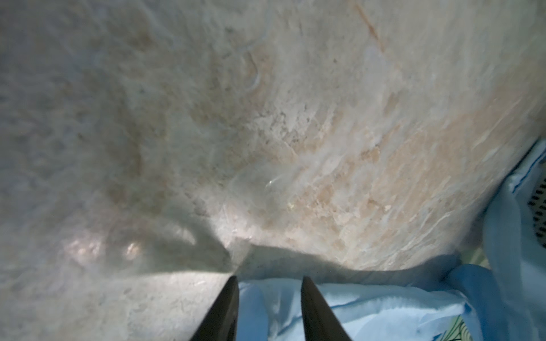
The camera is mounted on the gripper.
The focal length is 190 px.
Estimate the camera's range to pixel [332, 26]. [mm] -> about 76 mm
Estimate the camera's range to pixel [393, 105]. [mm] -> about 110 mm
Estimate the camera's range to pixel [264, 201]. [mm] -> about 94 mm
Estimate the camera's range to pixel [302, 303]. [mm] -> about 90 mm
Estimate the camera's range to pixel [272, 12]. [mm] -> about 65 mm
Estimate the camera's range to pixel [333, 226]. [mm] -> about 127 mm
